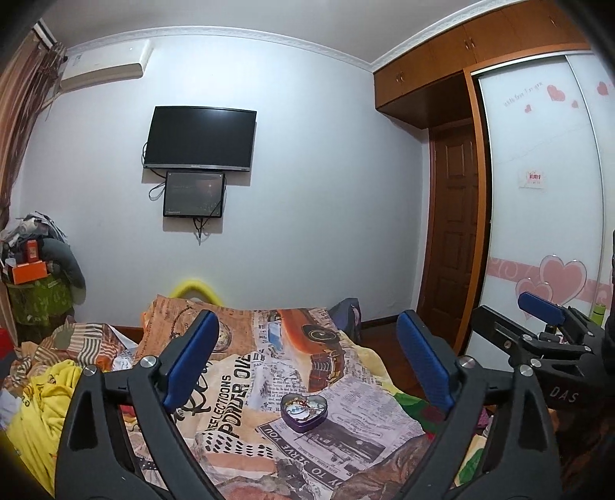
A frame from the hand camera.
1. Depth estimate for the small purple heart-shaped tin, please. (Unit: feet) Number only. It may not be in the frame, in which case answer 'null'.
1.3
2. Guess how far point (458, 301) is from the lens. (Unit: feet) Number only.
5.7
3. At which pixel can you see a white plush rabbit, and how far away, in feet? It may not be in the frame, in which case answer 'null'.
null
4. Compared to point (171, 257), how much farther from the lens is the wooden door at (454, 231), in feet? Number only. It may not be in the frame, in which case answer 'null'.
1.5
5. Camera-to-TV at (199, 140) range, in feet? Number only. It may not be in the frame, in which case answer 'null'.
4.2
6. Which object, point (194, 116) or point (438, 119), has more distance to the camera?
point (438, 119)
